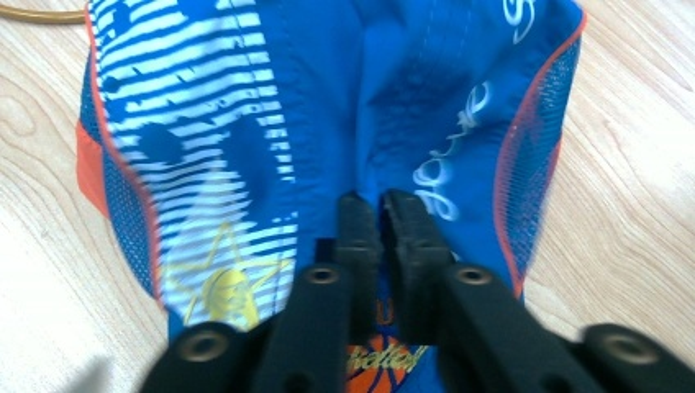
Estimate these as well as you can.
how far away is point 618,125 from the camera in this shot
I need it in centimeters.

about 19.8 centimeters

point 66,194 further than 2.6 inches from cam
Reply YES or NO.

YES

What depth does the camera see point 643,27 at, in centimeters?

about 21.4 centimeters

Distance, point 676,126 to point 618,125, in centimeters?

about 3.5 centimeters

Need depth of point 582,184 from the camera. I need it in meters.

about 0.188 meters

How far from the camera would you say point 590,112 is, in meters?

about 0.198 meters

